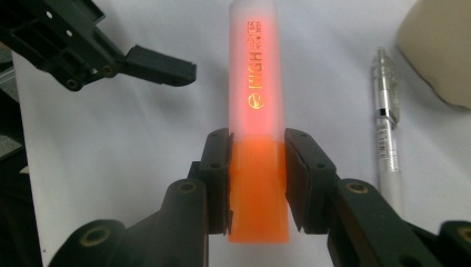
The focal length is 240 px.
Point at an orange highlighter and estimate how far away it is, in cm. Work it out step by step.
Position in the image: (259, 206)
Opposite edges: (229, 121), (282, 121)
Apparent size = 282 − 229 = 53 px
Physical size ≈ 1.9 cm
Depth = focal length × physical size / apparent size = 240 × 1.9 / 53 = 8.6 cm
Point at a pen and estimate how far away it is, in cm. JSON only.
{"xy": [384, 82], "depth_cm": 16.8}
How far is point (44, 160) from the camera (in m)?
0.182
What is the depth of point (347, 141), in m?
0.164
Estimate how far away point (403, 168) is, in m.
0.155
